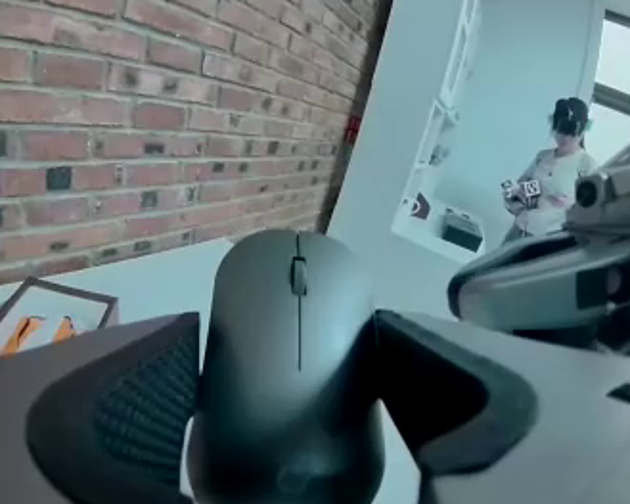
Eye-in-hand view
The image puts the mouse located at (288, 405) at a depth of 83 mm.
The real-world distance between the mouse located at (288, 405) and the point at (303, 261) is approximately 46 mm.
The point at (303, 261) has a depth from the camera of 103 mm.
